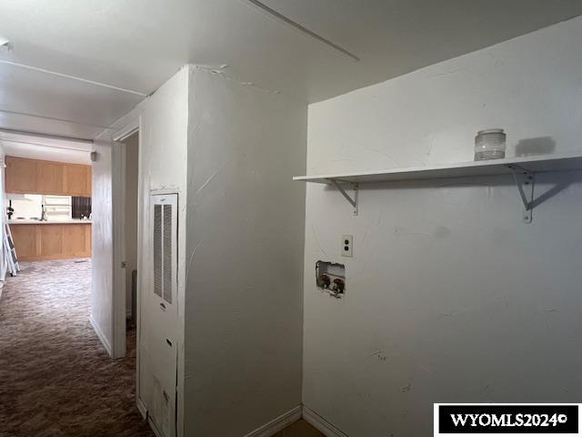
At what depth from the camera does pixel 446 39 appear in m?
1.33

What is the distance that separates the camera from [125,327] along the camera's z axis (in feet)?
9.76

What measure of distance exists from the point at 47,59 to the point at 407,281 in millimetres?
2240

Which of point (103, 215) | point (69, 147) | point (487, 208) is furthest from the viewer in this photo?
point (69, 147)

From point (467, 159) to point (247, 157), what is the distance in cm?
119

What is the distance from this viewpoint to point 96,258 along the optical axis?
3.47 m

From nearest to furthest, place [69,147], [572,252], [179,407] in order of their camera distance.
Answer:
[572,252], [179,407], [69,147]

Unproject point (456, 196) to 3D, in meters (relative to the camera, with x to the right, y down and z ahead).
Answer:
(0.81, -0.11, 1.49)

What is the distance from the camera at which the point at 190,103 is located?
1604 millimetres

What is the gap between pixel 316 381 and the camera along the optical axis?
214cm

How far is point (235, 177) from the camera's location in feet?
5.92

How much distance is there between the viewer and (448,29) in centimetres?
125

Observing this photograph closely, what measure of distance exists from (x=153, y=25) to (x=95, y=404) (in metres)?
2.57

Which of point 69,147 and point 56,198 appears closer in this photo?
point 69,147

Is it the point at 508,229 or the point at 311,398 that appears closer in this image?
the point at 508,229

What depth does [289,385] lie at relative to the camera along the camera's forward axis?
215 cm

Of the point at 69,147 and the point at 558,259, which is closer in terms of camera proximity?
the point at 558,259

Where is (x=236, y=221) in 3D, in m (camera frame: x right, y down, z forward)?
(-0.33, 0.02, 1.81)

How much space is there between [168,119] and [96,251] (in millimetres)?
2462

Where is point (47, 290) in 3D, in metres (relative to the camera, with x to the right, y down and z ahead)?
(-3.97, 1.18, 4.93)

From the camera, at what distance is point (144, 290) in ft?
7.13

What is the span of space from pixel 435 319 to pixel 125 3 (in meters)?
1.93

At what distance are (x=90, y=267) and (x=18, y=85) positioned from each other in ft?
18.9
